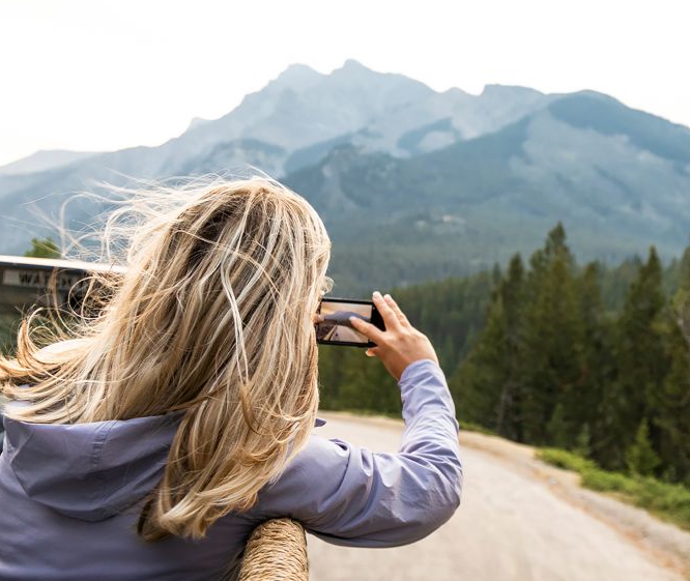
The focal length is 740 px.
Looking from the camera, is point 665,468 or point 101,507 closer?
point 101,507

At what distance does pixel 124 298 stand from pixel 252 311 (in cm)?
23

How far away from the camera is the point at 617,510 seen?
823 centimetres

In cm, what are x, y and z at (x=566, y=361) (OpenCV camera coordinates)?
(1283, 415, 4294)

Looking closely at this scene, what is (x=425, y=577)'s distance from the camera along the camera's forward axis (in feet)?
17.0

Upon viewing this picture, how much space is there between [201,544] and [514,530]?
6310 mm

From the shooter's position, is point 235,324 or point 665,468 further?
point 665,468

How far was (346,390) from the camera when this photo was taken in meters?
49.7

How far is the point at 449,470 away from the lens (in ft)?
3.90

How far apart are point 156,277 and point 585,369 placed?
4493 cm

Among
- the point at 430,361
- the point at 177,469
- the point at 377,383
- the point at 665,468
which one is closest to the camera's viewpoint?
the point at 177,469

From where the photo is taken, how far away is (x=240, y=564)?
1121mm

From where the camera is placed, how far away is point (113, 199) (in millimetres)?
1371

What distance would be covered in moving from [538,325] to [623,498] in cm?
3501

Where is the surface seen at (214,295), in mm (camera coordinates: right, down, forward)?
(-189, 8, 1080)

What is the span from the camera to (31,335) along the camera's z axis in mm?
1628

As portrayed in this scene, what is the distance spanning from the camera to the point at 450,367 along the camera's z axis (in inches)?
2800

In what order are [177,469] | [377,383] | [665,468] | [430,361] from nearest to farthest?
[177,469], [430,361], [665,468], [377,383]

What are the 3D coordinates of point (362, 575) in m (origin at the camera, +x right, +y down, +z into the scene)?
(0.12, 1.99, 5.16)

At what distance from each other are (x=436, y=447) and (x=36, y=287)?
1306 millimetres

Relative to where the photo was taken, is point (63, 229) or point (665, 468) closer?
point (63, 229)

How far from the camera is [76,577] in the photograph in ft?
3.49

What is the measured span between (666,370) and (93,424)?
143ft
